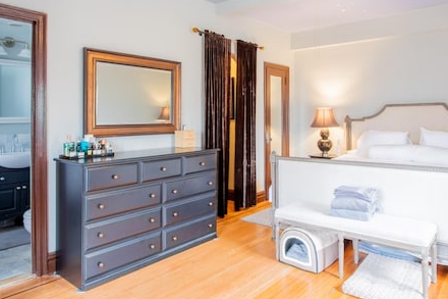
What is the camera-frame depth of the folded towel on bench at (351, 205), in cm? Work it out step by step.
Edges: (330, 203), (379, 203)
Actual size across the view ≈ 38.8 cm
Size in the image = 379 − 330 = 49 px
Focal length ≈ 350 px
Depth = focal length × actual size / size in the image = 350 × 38.8 / 49 = 277.1 cm
